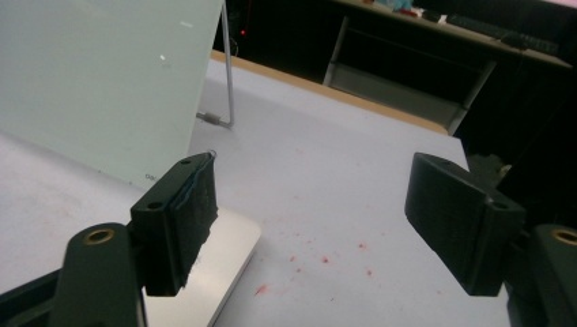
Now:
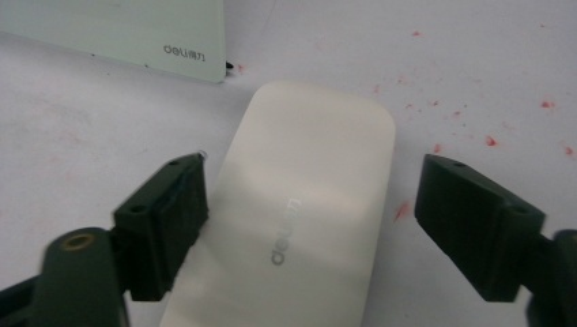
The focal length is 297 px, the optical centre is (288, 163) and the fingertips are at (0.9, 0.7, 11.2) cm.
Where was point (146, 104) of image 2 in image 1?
[121, 203]
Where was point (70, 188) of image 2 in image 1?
[48, 241]
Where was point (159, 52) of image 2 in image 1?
[142, 177]
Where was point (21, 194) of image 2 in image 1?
[11, 238]
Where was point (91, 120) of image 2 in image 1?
[82, 205]
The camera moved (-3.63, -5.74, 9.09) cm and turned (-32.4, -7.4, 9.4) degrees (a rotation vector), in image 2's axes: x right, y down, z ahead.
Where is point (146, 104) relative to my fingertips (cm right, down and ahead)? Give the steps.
In image 1: (121, 203)
Lens distortion: small
With the camera's turn undone = (121, 203) rotated by (32.4, 7.4, -9.4) degrees = (155, 55)
Disparity in y = 55 − 104 = -49 px
Pixels from centre = 55 − 163 = -108 px
Depth = (focal length × move down − pixels from centre × move ahead) ÷ disparity = (297 × (-5.74) − (-108) × 9.09) ÷ (-49) = (-1704.78 − (-981.72)) ÷ (-49) = -723.06 ÷ (-49) = 14.8 cm
Right of the camera = (x − centre x) × depth ÷ focal length = (146 − 288) × 14.8 ÷ 297 = -7.1 cm
Down from the camera = (y − centre y) × depth ÷ focal length = (104 − 163) × 14.8 ÷ 297 = -2.9 cm
Offset = (right, down, depth) − fingertips = (-7.1, -2.9, 14.8) − (0.9, 0.7, 11.2) = (-8.0, -3.6, 3.6) cm
Between the fingers? no
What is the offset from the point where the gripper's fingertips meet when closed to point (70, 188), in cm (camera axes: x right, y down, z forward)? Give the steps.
In image 1: (48, 241)
Lens distortion: small
With the camera's turn undone = (48, 241) rotated by (32.4, 7.4, -9.4) degrees = (110, 102)
Disparity in y = 102 − 188 = -86 px
Pixels from centre = 102 − 163 = -61 px
Depth = (focal length × move down − pixels from centre × move ahead) ÷ disparity = (297 × (-5.74) − (-61) × 9.09) ÷ (-86) = (-1704.78 − (-554.49)) ÷ (-86) = -1150.29 ÷ (-86) = 13.4 cm
Right of the camera = (x − centre x) × depth ÷ focal length = (70 − 288) × 13.4 ÷ 297 = -9.8 cm
Down from the camera = (y − centre y) × depth ÷ focal length = (188 − 163) × 13.4 ÷ 297 = 1.1 cm
Offset = (right, down, depth) − fingertips = (-9.8, 1.1, 13.4) − (0.9, 0.7, 11.2) = (-10.7, 0.4, 2.2) cm
Between the fingers? no
